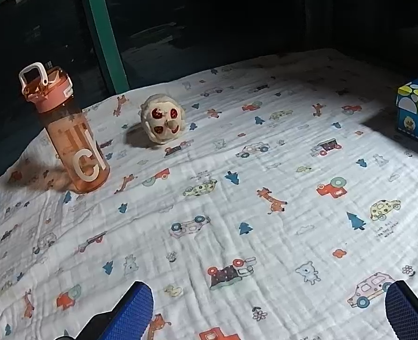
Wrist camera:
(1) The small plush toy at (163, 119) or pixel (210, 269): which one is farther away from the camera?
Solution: small plush toy at (163, 119)
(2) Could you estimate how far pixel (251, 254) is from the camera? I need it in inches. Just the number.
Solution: 12.1
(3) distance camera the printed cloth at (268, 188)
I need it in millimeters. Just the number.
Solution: 385
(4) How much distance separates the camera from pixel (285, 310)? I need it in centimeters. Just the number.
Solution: 24.5
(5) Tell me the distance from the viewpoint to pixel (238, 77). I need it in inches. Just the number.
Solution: 28.4
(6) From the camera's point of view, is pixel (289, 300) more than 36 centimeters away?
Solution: no
